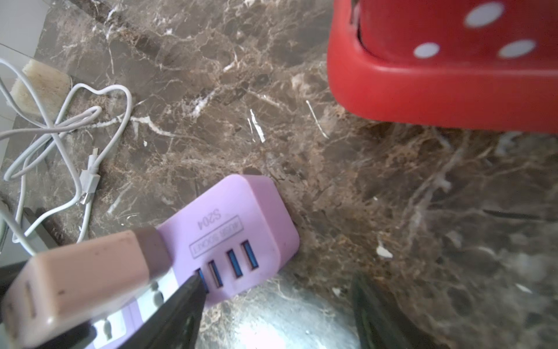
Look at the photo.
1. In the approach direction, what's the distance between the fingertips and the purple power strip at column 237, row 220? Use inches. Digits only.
0.5
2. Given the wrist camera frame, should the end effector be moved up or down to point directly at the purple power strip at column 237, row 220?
up
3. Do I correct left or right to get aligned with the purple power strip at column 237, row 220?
left
